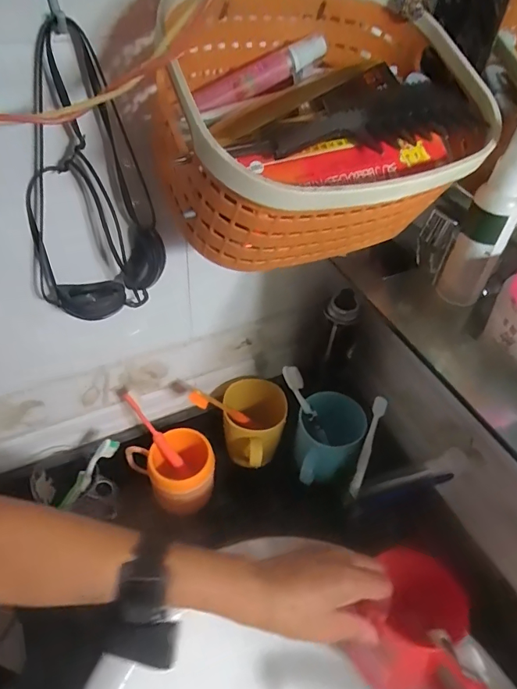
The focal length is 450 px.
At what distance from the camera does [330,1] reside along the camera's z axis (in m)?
0.321

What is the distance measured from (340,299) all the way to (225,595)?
32.6 cm

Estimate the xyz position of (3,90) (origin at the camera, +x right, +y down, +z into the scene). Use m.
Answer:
(-0.164, -0.164, 0.291)

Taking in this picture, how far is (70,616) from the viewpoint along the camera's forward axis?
2.389ft

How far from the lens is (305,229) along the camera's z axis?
0.881ft

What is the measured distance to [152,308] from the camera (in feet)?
1.536

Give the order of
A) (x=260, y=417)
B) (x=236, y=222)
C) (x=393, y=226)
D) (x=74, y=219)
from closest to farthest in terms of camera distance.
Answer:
(x=236, y=222), (x=393, y=226), (x=74, y=219), (x=260, y=417)

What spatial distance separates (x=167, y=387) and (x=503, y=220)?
41.0cm

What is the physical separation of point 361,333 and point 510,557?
272mm

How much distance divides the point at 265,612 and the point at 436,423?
27.7 centimetres

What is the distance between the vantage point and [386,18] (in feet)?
1.090

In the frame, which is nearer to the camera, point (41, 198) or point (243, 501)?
point (41, 198)

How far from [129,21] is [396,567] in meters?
0.488

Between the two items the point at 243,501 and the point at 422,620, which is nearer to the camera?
the point at 422,620

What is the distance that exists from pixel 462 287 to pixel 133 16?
286 mm

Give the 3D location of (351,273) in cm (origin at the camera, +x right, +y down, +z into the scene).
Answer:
(10.6, -8.1, 51.9)

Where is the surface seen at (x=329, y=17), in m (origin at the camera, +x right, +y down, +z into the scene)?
(0.052, -0.240, 0.331)

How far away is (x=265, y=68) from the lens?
0.325 metres

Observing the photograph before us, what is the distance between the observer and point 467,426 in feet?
1.576

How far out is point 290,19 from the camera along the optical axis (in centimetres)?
32.8

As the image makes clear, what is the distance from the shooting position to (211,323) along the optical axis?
20.64 inches

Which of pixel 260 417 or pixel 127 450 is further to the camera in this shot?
pixel 260 417

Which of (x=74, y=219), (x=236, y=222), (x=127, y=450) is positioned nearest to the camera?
(x=236, y=222)
